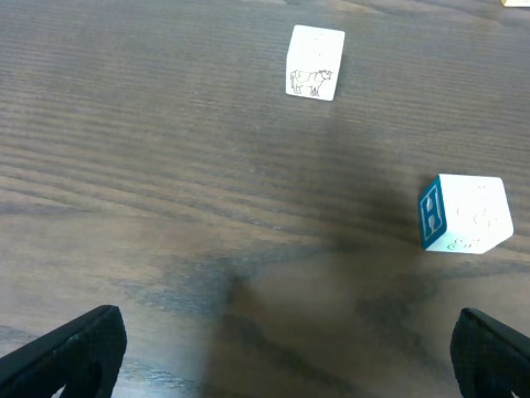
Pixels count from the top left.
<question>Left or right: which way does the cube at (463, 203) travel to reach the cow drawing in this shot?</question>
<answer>left</answer>
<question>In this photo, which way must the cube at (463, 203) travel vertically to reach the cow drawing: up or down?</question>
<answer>up</answer>
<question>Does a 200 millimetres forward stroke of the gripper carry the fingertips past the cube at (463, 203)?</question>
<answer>yes</answer>
